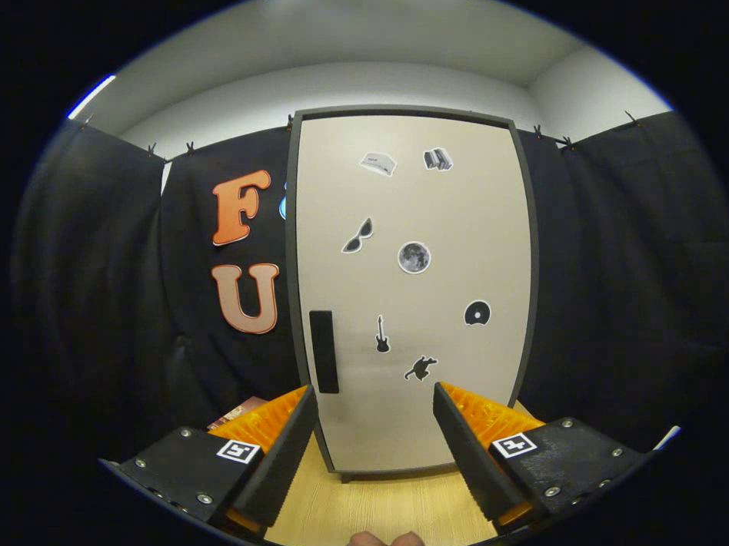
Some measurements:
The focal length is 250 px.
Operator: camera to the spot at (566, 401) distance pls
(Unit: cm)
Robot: 73.6 centimeters
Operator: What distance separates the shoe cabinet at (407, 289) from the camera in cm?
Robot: 36.2 centimeters
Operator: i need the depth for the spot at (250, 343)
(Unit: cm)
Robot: 94.3 centimeters
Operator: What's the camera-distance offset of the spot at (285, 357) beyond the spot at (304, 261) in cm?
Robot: 58.1 centimeters
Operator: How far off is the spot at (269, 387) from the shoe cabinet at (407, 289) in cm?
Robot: 93.9 centimeters
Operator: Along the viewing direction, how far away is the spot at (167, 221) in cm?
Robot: 91.4 centimeters
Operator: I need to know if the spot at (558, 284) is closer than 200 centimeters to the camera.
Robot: yes
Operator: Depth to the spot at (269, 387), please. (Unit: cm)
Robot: 95.0 centimeters
